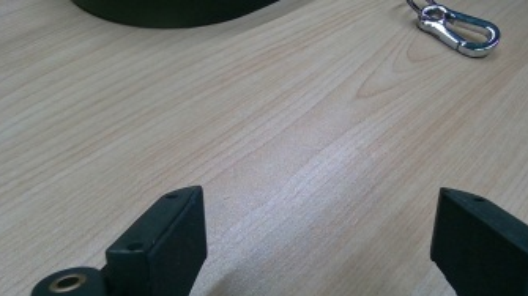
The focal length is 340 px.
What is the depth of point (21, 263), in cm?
11.4
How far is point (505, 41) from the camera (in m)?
0.20
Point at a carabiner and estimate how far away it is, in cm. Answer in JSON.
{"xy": [438, 16], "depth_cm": 20.3}
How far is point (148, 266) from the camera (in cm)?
6.4
